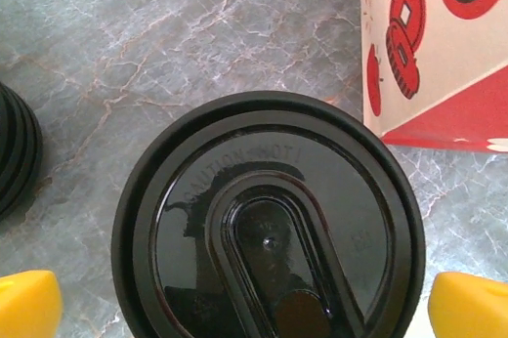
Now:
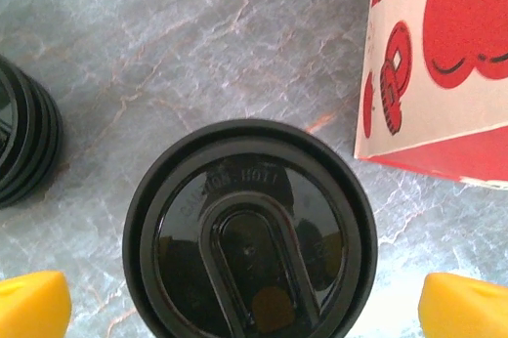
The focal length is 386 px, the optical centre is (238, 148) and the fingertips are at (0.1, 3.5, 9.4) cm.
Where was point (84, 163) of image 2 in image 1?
[68, 175]
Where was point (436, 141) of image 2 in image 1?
[469, 85]
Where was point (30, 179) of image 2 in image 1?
[6, 193]
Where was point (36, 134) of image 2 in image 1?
[9, 140]
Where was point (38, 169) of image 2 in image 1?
[14, 182]
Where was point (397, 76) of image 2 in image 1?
[407, 32]
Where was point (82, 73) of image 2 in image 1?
[60, 79]
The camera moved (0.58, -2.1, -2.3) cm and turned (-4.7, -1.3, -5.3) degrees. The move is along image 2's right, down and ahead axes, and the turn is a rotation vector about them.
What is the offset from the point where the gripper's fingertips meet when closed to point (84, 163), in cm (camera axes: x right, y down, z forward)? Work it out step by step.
Match in image 1: (68, 175)
Lens distortion: small
Without the rotation = (68, 175) rotated by (4.7, 1.3, 5.3) degrees = (78, 128)
Parallax in y = 128 - 163 = -35 px
Pixels from centre = 128 - 148 = -20 px
Depth = (focal length × move down - pixels from centre × move ahead) / parallax = (386 × (-2.1) - (-20) × (-2.3)) / (-35) = (-810.6 - 46) / (-35) = -856.6 / (-35) = 24.5 cm
Right of the camera = (x - centre x) × depth / focal length = (84 - 238) × 24.5 / 386 = -9.8 cm
Down from the camera = (y - centre y) × depth / focal length = (163 - 148) × 24.5 / 386 = 1.0 cm
Offset = (right, down, depth) - fingertips = (-9.8, 1.0, 24.5) - (0.1, 3.5, 9.4) = (-9.9, -2.5, 15.1) cm
Between the fingers? no
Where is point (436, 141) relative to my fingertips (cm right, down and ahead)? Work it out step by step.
Match in image 1: (469, 85)
Lens distortion: small
Without the rotation = (469, 85) rotated by (4.7, 1.3, 5.3) degrees = (491, 74)
Parallax in y = 74 - 141 = -67 px
Pixels from centre = 74 - 148 = -74 px
Depth = (focal length × move down - pixels from centre × move ahead) / parallax = (386 × (-2.1) - (-74) × (-2.3)) / (-67) = (-810.6 - 170.2) / (-67) = -980.8 / (-67) = 14.6 cm
Right of the camera = (x - centre x) × depth / focal length = (436 - 238) × 14.6 / 386 = 7.5 cm
Down from the camera = (y - centre y) × depth / focal length = (141 - 148) × 14.6 / 386 = -0.3 cm
Offset = (right, down, depth) - fingertips = (7.5, -0.3, 14.6) - (0.1, 3.5, 9.4) = (7.4, -3.8, 5.2) cm
Between the fingers? no
